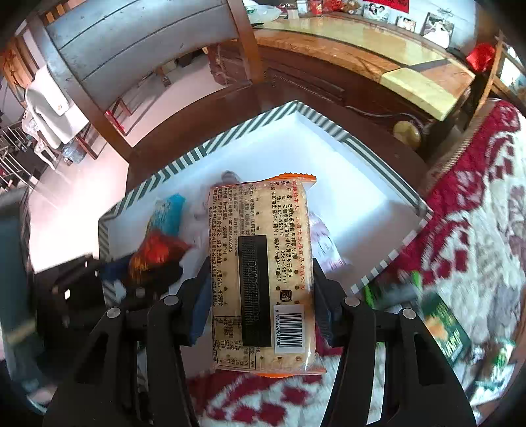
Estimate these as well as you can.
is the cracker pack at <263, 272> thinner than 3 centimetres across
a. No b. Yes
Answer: a
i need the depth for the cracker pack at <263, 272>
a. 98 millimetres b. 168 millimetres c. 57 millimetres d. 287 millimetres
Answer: a
